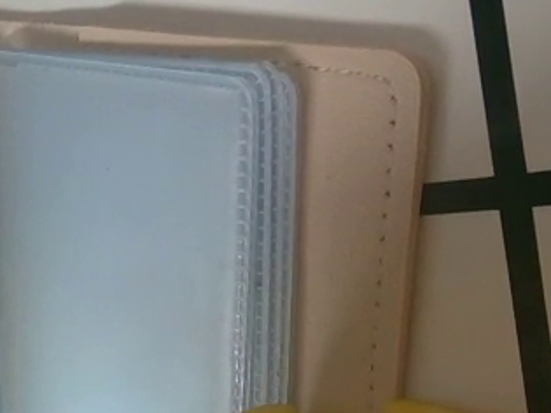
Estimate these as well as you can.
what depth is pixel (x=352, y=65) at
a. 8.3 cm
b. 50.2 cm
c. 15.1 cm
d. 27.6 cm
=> a.
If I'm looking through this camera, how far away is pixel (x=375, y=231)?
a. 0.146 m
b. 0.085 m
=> b.
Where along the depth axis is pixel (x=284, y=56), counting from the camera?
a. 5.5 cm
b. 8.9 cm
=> b.
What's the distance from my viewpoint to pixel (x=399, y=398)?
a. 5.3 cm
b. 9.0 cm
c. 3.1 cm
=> b.
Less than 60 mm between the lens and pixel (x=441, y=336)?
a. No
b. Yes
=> a.
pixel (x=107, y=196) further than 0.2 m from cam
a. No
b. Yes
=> a.
